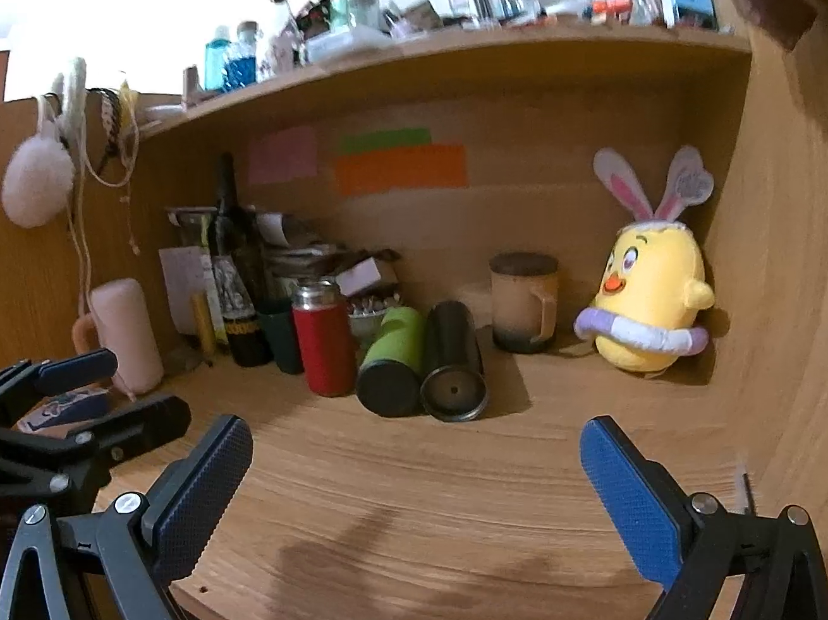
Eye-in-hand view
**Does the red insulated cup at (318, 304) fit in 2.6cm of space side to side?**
No.

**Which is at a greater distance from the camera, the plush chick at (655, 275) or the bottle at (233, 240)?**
bottle

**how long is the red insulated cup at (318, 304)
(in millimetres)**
129

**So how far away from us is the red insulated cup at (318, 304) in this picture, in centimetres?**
40.2

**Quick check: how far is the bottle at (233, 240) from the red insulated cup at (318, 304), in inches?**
6.6

